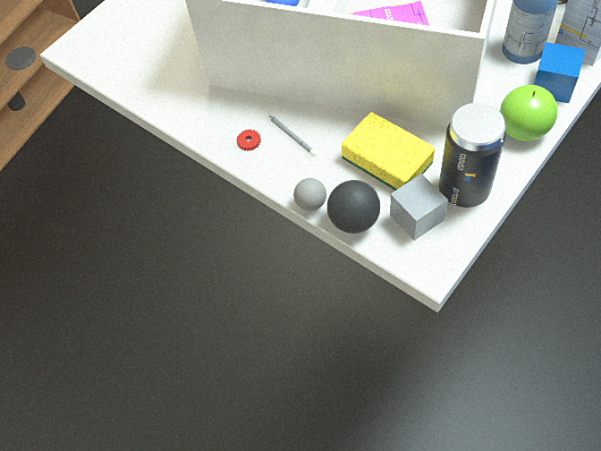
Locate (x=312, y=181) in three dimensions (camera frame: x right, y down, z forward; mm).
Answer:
(15, -56, 885)

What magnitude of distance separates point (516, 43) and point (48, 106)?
66.32 inches

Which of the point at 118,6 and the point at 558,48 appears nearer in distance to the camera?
the point at 558,48

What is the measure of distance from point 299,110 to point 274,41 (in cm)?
11.7

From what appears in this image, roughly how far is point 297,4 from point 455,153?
0.417 metres

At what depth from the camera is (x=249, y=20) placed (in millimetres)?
897

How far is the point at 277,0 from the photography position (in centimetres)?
105.7

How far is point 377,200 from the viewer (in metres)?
0.853

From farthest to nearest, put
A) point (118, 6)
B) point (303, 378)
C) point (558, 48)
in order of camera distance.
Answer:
point (303, 378) → point (118, 6) → point (558, 48)

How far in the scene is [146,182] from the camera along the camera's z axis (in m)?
2.064

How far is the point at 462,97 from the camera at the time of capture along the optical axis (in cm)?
90.3

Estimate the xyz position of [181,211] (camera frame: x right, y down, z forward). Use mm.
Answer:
(-339, -40, 2002)

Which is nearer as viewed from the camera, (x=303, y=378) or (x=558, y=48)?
(x=558, y=48)

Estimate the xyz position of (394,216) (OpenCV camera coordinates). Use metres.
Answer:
(0.119, -0.011, 0.887)

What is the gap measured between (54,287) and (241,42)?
1213 millimetres

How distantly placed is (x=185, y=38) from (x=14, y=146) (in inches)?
50.78

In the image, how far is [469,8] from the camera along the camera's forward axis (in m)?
1.068

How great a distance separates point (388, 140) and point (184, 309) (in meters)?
1.071

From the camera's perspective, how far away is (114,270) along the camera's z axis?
1.922 m

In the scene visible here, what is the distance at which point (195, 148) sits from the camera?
0.980 meters

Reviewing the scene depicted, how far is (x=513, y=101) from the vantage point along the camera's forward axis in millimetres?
897

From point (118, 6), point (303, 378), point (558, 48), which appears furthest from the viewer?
point (303, 378)
